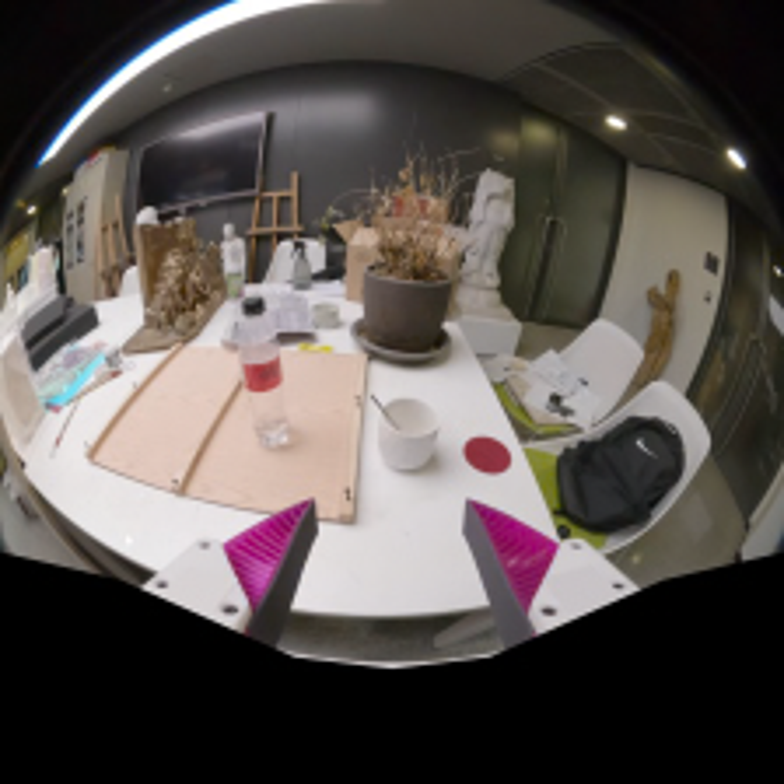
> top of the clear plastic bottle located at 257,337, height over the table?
Approximately 23.7cm.
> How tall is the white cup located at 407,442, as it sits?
Approximately 8.8cm.
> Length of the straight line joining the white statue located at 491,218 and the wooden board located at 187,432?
Approximately 232.3cm.
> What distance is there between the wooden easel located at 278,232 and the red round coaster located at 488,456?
Approximately 263.6cm.
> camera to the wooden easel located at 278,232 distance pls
Approximately 231.3cm.
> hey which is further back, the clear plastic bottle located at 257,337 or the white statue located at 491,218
The white statue.
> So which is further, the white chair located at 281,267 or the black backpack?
The white chair.
